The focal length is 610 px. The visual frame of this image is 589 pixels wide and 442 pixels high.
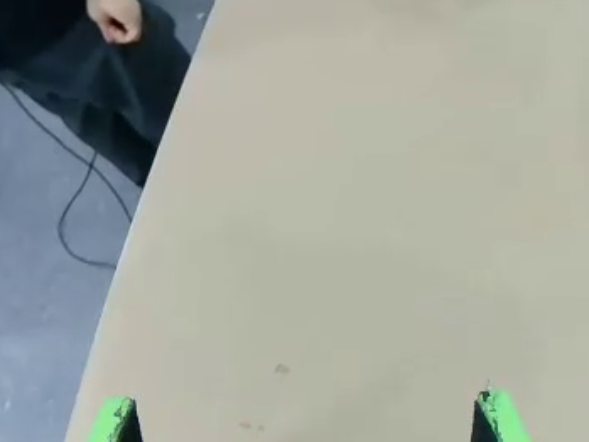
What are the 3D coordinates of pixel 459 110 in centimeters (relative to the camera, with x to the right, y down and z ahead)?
(15.9, -10.8, 57.0)

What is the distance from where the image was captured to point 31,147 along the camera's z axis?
1.764 meters

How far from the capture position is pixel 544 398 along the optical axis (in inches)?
17.92

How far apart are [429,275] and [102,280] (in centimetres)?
118.3

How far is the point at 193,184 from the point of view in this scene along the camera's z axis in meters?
0.605

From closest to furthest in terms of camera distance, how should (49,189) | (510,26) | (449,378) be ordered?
(449,378)
(510,26)
(49,189)

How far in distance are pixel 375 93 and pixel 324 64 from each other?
0.219 ft

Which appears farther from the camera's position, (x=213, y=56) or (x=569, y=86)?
(x=213, y=56)

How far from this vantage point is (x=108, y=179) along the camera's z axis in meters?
1.637

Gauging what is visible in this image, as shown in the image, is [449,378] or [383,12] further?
[383,12]

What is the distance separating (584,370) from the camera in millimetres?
455

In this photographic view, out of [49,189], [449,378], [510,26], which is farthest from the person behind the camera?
[49,189]

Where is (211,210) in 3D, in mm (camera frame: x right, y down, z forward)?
(-81, -11, 589)

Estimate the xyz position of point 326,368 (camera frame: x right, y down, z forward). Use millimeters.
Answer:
(27, 126, 507)

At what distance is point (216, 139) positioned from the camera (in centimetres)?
61.9

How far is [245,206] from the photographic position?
582 mm

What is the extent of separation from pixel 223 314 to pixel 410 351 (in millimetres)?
172

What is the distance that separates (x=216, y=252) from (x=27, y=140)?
4.781ft

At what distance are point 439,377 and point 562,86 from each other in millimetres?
309

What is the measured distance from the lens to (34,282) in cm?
157.3

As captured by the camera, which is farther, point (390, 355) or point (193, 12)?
point (193, 12)

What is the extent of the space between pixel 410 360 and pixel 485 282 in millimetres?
93

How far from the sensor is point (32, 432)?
140.8 cm
